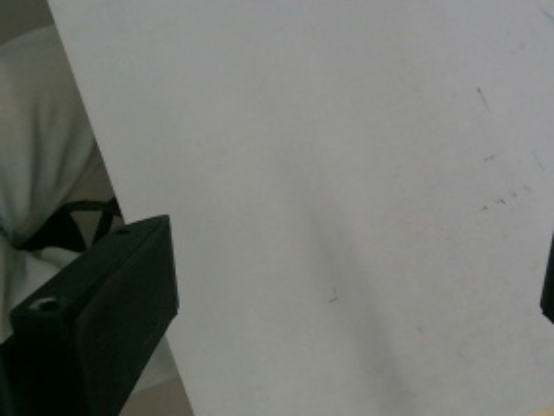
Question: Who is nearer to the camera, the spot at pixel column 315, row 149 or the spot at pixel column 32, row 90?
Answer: the spot at pixel column 315, row 149

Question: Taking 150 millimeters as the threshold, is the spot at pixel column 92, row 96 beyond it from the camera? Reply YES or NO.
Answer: YES

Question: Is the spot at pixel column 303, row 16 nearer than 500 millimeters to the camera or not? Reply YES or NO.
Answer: YES

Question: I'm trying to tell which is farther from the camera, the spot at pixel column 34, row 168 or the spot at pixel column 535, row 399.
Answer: the spot at pixel column 34, row 168

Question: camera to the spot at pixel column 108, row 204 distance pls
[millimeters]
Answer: 845 millimeters

